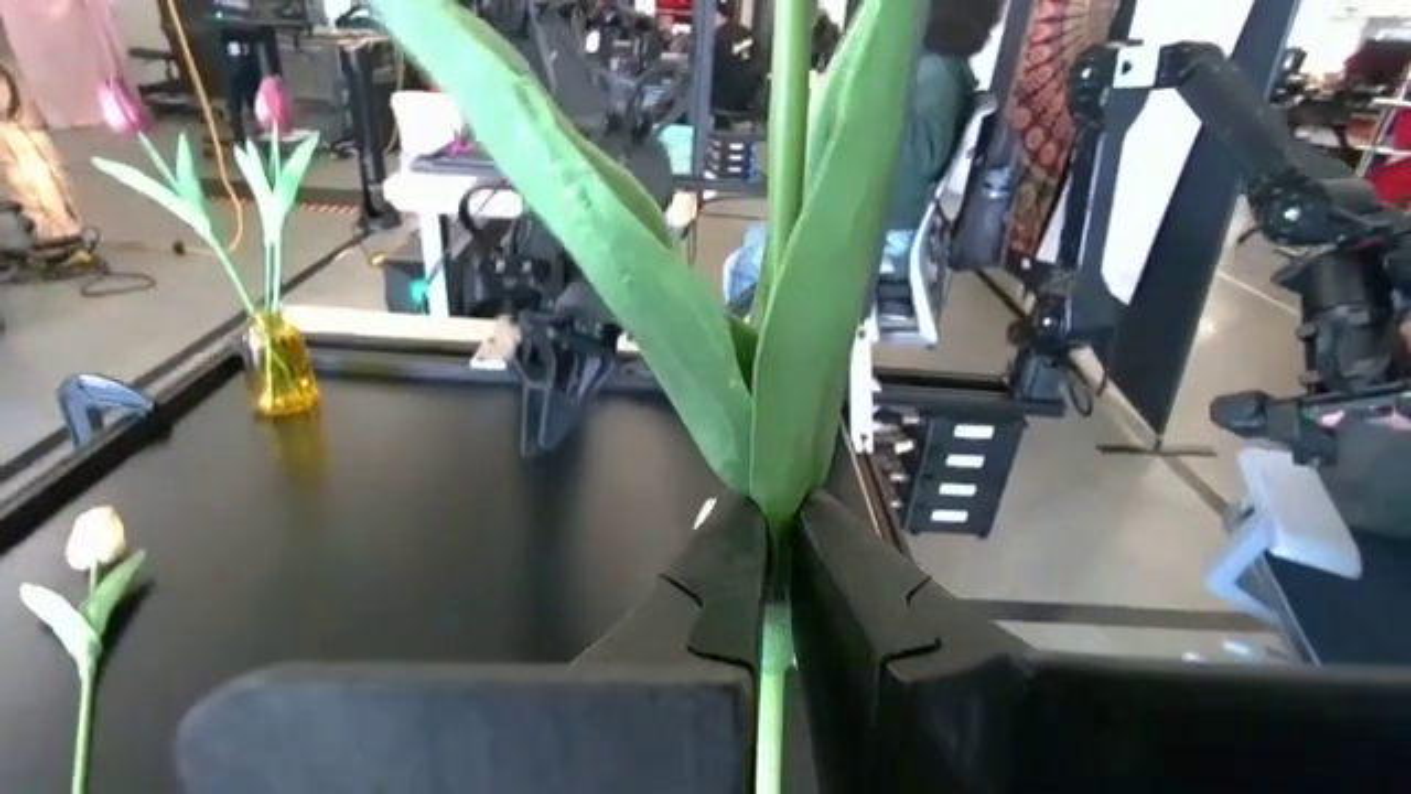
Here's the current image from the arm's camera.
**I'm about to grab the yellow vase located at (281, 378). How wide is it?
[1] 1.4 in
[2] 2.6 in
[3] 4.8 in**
[2]

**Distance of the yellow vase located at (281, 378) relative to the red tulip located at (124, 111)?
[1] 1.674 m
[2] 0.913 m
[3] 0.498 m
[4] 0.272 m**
[4]

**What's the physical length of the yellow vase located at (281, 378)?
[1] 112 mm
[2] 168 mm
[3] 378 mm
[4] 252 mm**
[1]

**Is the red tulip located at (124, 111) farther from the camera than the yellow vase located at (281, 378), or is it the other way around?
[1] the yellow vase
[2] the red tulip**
[1]

